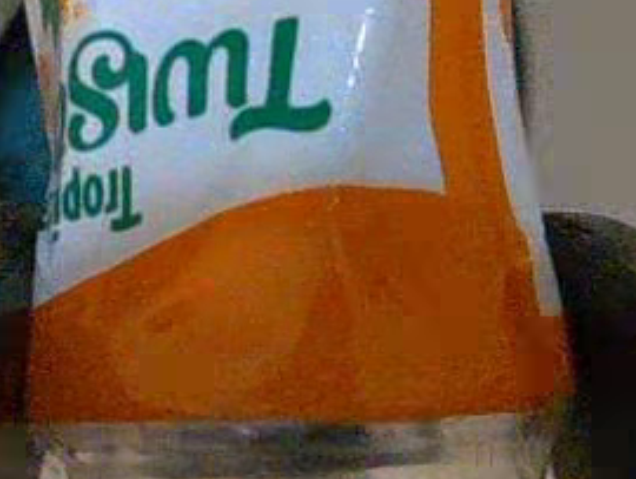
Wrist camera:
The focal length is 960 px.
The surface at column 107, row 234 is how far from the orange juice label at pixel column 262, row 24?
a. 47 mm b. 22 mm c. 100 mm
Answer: b. 22 mm
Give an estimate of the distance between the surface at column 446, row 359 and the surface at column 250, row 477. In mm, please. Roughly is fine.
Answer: 18 mm
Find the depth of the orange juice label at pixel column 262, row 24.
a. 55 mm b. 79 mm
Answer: b. 79 mm
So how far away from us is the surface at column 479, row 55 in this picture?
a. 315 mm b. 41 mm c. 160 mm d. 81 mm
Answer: d. 81 mm
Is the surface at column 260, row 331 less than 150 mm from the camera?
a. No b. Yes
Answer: b. Yes
